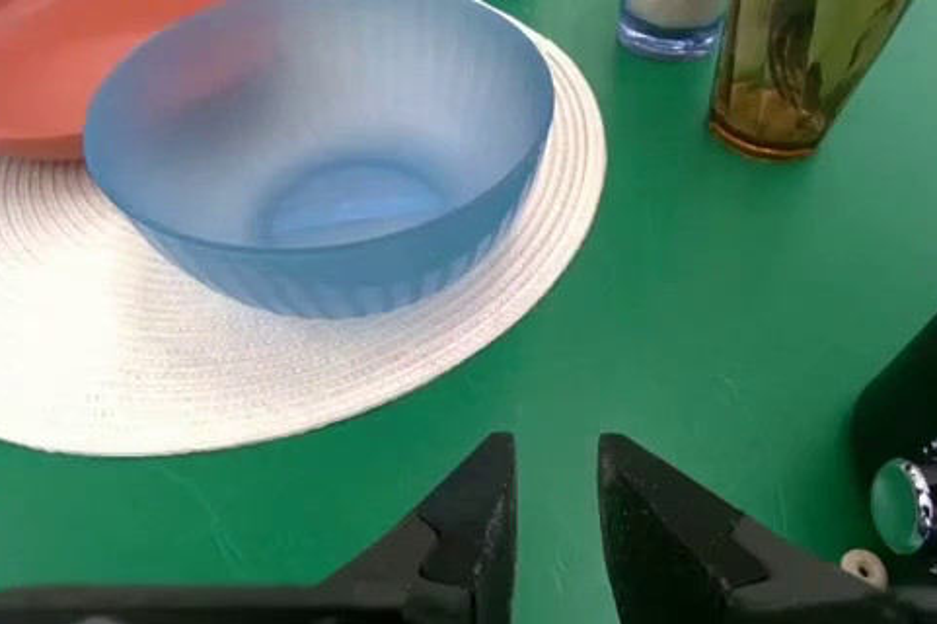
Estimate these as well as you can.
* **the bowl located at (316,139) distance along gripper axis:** 23.5 centimeters
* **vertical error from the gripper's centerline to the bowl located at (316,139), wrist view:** up 4.6 centimeters
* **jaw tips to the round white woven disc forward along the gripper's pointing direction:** 14.6 centimeters
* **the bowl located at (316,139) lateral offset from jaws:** left 10.0 centimeters
